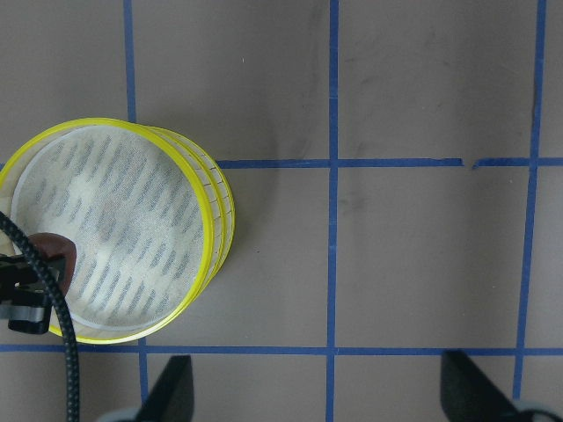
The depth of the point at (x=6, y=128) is 50 cm.
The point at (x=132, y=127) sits 37 cm from the camera.
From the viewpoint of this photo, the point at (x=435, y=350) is 51 cm away.
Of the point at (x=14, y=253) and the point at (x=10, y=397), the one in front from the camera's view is the point at (x=14, y=253).
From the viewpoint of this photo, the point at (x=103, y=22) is 48 cm away.
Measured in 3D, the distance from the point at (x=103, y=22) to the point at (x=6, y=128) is 18 cm.
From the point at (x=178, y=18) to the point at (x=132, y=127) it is 18 cm.
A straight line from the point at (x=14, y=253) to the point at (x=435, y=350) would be 50 cm long.
